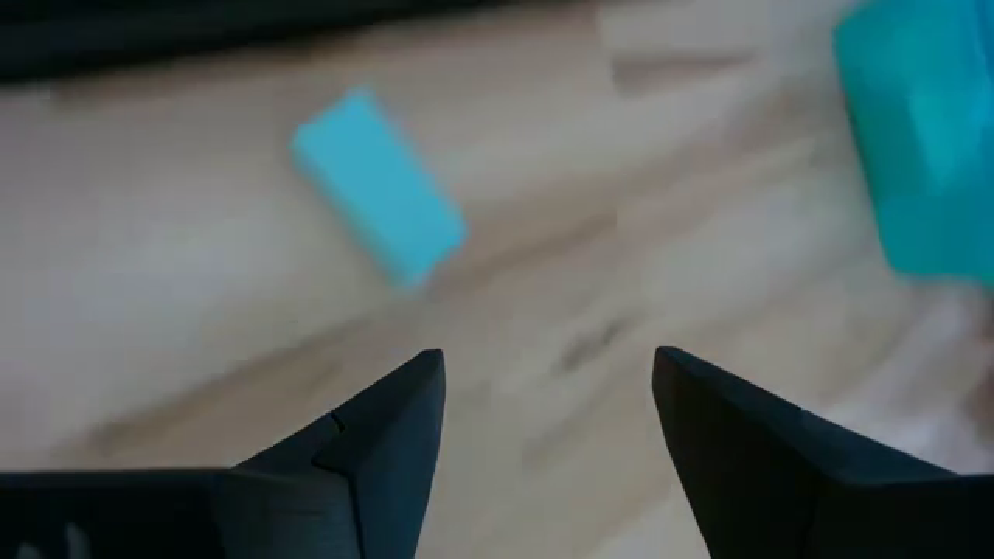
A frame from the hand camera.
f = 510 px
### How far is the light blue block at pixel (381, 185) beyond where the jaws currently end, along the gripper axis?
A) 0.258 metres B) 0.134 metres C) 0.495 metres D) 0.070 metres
D)

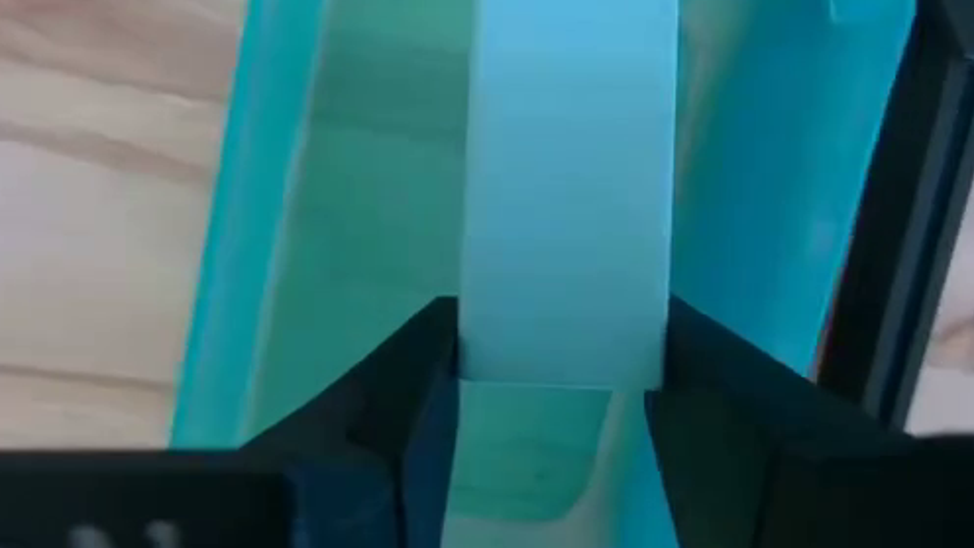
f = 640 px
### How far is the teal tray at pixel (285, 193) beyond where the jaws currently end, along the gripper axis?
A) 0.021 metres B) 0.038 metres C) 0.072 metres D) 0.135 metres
C)

